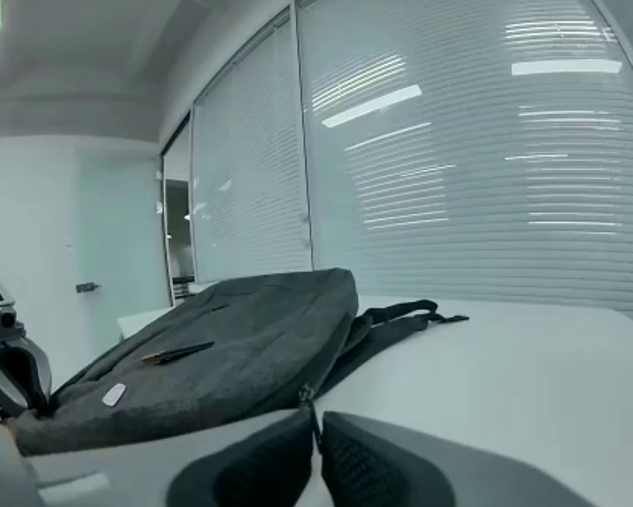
**Is the spot at x=161, y=237 nearer the camera than the spot at x=524, y=266, or is it the reverse?**
spot at x=524, y=266

**As seen in the photo, which lies farther from the camera: the spot at x=369, y=149 or the spot at x=182, y=369?**
spot at x=369, y=149

**distance from camera to the spot at x=196, y=173? Measure in mm. Number only.**
1584

